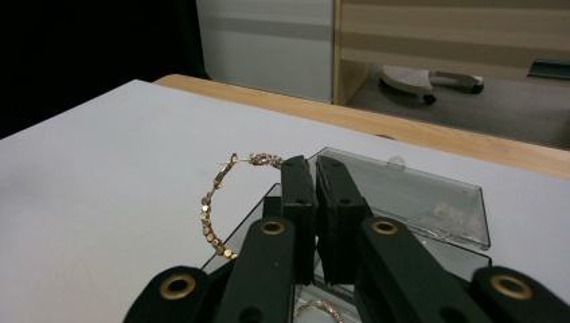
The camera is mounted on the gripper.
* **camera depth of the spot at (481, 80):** 177 centimetres
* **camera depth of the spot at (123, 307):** 24 centimetres
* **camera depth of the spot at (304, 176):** 9 centimetres
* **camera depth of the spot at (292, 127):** 44 centimetres
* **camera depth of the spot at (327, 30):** 140 centimetres
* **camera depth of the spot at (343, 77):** 159 centimetres
